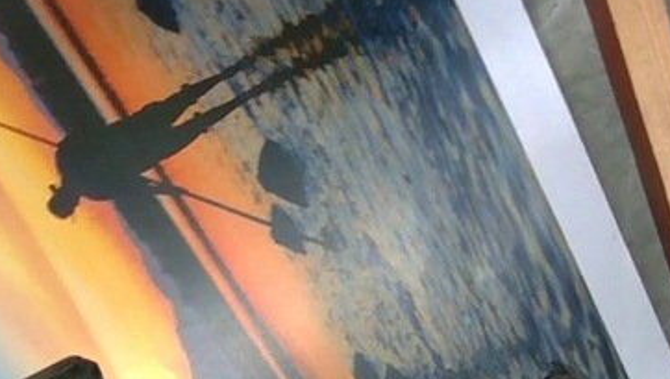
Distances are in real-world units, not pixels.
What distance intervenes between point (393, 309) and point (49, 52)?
0.126 m

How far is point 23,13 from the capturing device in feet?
0.720

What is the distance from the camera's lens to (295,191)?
23.9cm

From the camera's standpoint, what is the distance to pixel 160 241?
0.241 m

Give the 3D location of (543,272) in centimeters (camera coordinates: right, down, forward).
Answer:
(6.7, 2.7, 25.2)

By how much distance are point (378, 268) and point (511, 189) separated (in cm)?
4.7

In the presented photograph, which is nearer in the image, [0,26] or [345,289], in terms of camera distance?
[0,26]

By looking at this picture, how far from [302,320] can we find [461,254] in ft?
0.178

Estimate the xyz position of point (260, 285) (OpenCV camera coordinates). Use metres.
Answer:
(-0.023, 0.030, 0.247)

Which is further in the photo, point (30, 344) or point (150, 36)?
point (30, 344)

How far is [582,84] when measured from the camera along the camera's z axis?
241mm

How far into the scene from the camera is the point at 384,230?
0.245 metres

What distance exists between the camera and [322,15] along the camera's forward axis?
0.225 m

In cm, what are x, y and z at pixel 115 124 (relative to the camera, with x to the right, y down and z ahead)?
(-6.2, -1.8, 23.0)

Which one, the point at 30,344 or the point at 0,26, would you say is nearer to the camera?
the point at 0,26

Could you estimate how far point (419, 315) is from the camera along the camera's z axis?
0.833 ft

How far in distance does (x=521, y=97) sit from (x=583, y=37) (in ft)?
0.083

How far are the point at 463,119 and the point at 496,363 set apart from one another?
0.274 feet

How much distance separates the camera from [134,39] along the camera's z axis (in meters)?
0.223

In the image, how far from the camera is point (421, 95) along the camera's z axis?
234 mm

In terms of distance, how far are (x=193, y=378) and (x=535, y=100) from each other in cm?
13.7
